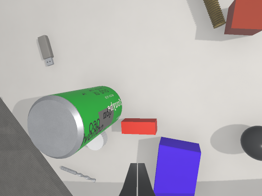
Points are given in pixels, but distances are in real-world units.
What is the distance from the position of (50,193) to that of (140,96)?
5.286 feet

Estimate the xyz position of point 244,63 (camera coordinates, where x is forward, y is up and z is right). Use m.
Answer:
(0.224, 0.045, 0.150)

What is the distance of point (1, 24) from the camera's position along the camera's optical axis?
1.057 ft

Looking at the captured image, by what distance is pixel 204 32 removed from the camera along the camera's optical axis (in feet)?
0.760

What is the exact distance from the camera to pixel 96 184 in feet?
1.038

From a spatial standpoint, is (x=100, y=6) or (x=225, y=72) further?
(x=100, y=6)

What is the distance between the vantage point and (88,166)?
315 mm

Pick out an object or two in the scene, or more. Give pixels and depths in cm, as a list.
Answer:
- bolt (210, 1): 20.7 cm
- block (139, 126): 25.6 cm
- can (72, 119): 16.5 cm
- cap (98, 141): 28.4 cm
- ball (261, 143): 19.6 cm

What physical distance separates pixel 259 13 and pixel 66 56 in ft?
0.903

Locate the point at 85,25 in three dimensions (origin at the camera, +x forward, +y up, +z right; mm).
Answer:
(278, 117, -74)

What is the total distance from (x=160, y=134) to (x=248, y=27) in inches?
7.16

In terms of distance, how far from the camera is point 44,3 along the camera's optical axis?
11.49 inches

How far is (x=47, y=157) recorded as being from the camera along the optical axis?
0.338m

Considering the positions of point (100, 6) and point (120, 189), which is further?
point (120, 189)

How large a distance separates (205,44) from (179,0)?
7.2 cm

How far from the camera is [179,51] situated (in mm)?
244

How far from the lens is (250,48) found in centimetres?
21.9
